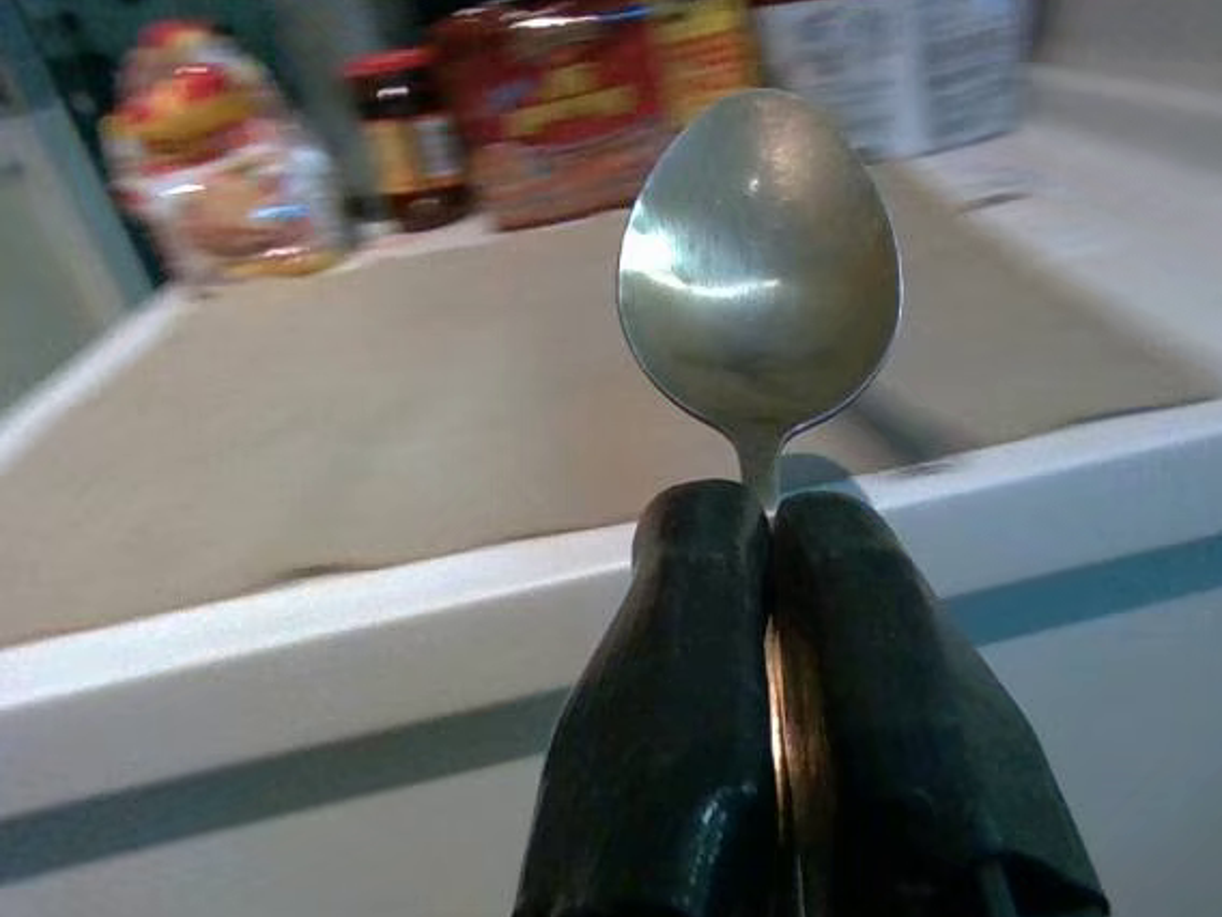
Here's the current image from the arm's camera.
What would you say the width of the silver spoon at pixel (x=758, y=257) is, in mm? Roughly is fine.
46

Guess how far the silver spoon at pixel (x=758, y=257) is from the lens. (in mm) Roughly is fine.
132

